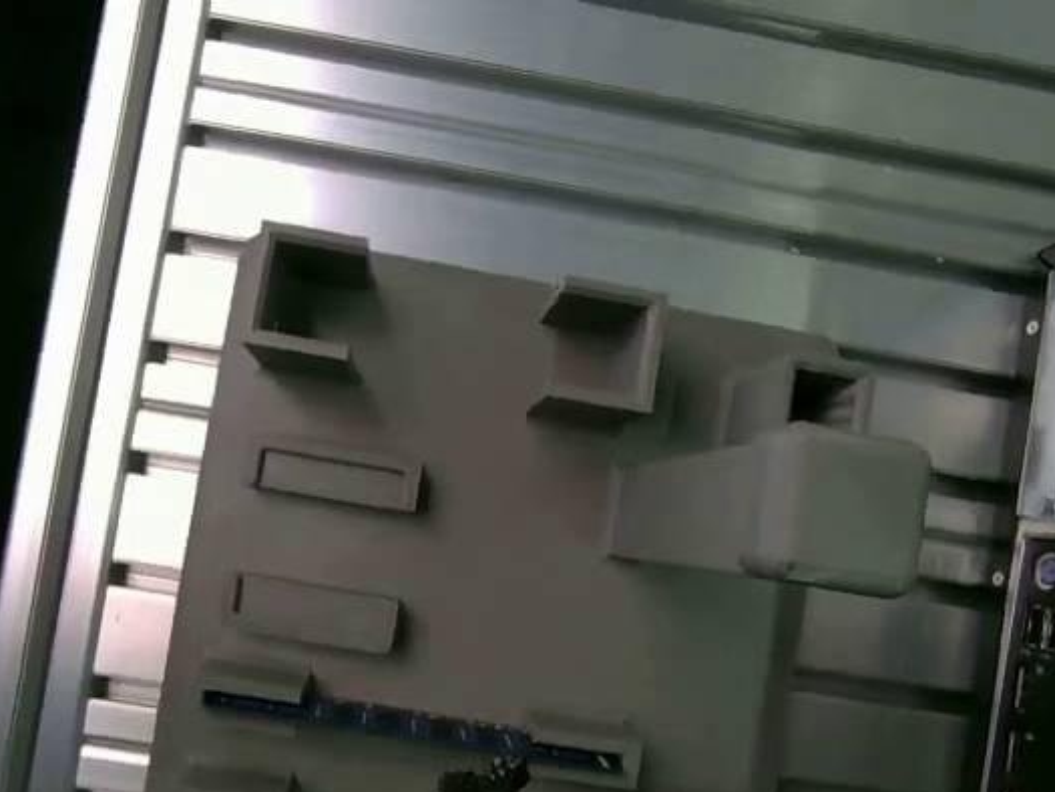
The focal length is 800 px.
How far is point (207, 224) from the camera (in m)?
0.282
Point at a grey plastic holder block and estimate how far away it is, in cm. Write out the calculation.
Position in the image: (806, 503)
Endpoints: (758, 576), (780, 429)
Size in the image = √((780 - 758)² + (576 - 429)²) = 149 px
True size ≈ 2.7 cm
Distance from the camera = focal length × true size / size in the image = 800 × 2.7 / 149 = 14.5 cm
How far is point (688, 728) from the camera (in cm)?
27.8
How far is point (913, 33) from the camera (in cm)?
29.6
